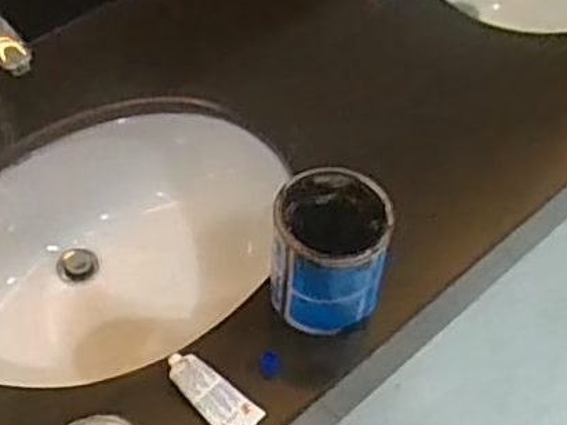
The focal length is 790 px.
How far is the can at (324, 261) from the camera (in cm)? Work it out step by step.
Edges: (332, 167), (332, 335)
Real size ≈ 16.0 cm
Size in pixels = 335 - 167 = 168 px
Distance from the camera = focal length · real size / size in pixels = 790 · 16.0 / 168 = 75.2 cm
